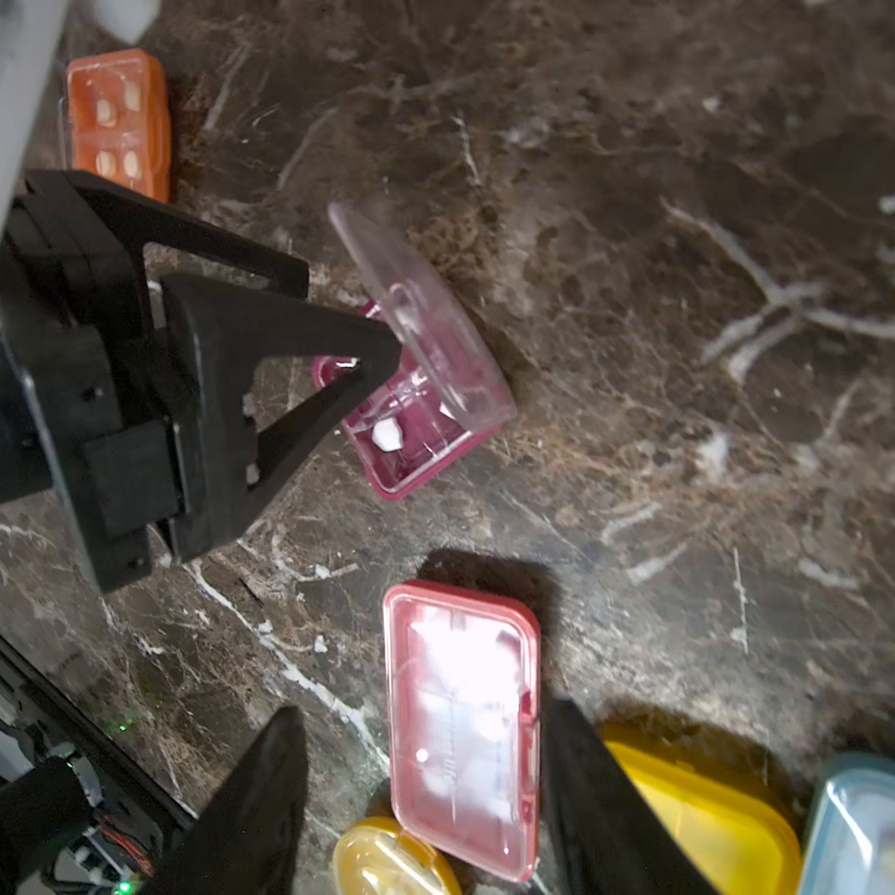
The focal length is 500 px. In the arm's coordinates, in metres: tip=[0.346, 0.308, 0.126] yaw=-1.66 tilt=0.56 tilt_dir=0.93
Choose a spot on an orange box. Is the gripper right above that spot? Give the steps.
Orange box: at (116, 82)
Where the gripper would land: (567, 537)
Error right in the image ≈ -0.229 m
Error up in the image ≈ 0.187 m
Image right, in the arm's axes = (cos(yaw), sin(yaw)) = (cos(-1.66), sin(-1.66)) = (-0.089, -0.996)
Image up, in the arm's axes = (-sin(yaw), cos(yaw)) = (0.996, -0.089)
Move = error right × image right + error up × image up = -0.229 × (-0.089, -0.996) + 0.187 × (0.996, -0.089) = (0.207, 0.211) m
Goal = tip + move = (0.346, 0.308) + (0.207, 0.211) = (0.553, 0.519) m
Length of the move = √(0.207² + 0.211²) = 0.296 m
Lined up (within 0.02 m)? 0.296 ≥ 0.02, so no
